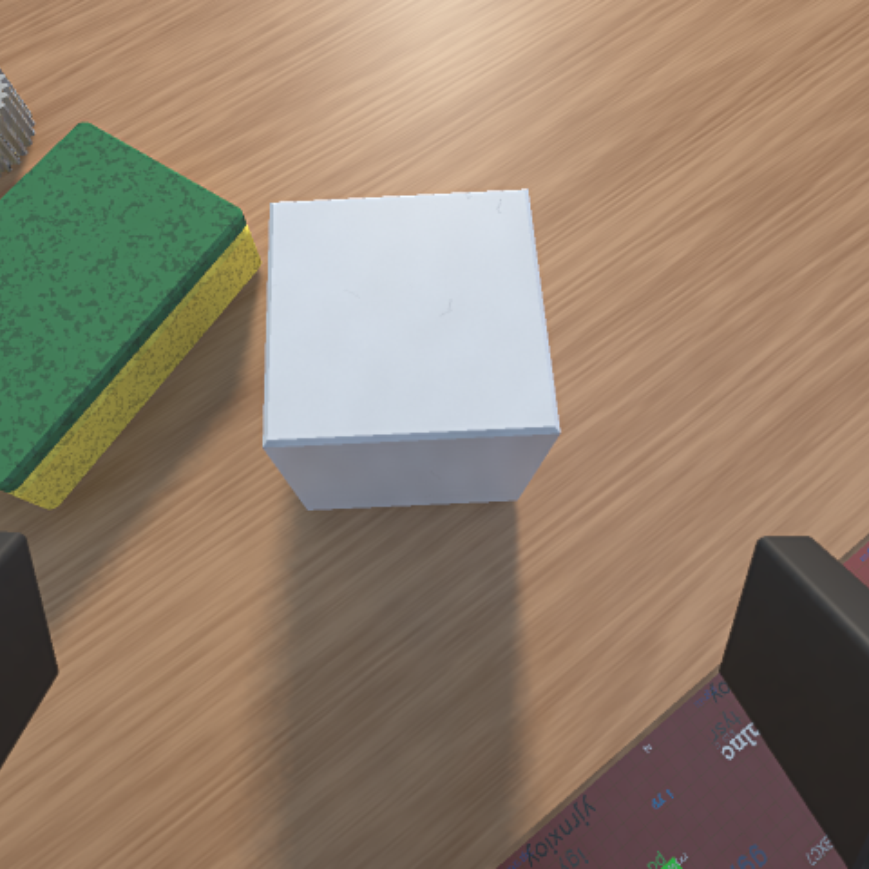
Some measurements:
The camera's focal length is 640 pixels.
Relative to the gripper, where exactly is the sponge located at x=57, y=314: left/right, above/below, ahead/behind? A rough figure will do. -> 9 cm to the left, 2 cm up, 9 cm forward
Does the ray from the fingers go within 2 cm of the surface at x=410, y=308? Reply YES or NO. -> NO
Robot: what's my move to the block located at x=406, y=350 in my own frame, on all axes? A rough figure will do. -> 0 cm to the right, 3 cm up, 4 cm forward
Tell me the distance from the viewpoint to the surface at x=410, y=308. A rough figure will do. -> roughly 13 cm
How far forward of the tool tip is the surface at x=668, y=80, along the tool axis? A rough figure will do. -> roughly 17 cm
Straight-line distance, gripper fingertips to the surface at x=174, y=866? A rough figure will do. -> roughly 10 cm
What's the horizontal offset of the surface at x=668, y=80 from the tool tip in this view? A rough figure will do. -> 10 cm to the right
